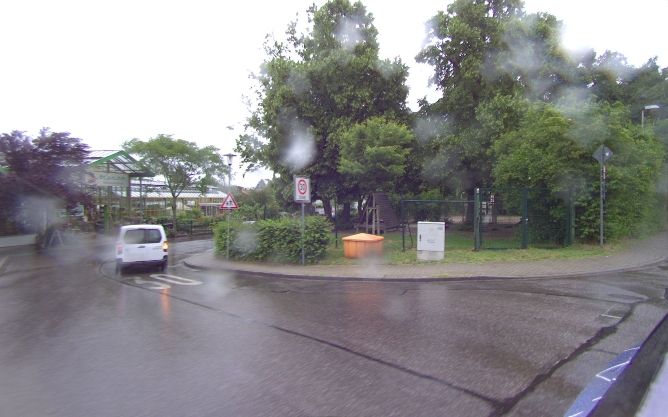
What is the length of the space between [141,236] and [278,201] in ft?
35.5

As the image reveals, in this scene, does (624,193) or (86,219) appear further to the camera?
(86,219)

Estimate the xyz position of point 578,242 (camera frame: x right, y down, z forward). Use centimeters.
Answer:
(832, 122, 1152)

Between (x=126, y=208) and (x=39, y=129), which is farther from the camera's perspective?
(x=126, y=208)

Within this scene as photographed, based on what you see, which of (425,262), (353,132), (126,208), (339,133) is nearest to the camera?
(425,262)

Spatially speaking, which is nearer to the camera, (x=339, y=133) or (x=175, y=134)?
(x=339, y=133)

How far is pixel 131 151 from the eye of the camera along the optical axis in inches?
1063

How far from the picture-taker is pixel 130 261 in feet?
41.9

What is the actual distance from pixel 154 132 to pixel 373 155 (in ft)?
75.6

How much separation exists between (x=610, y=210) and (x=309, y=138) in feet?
43.3

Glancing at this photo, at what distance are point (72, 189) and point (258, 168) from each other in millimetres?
13026

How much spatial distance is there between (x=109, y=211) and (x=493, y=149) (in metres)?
28.8

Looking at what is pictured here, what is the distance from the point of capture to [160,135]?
29.2 metres

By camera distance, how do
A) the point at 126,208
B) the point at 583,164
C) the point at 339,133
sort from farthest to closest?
the point at 126,208
the point at 339,133
the point at 583,164

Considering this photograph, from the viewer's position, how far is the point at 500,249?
36.8 ft

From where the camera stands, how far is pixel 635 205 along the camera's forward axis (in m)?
14.0

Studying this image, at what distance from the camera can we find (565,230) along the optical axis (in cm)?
1285

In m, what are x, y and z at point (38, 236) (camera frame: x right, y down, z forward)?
(-17.43, 1.83, 20.65)

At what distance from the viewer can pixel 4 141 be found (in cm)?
1946

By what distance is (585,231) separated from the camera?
11640 mm

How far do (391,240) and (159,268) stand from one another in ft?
31.0

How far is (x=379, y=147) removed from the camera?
13435mm

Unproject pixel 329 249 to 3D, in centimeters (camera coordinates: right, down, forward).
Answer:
(0, 167, 1327)
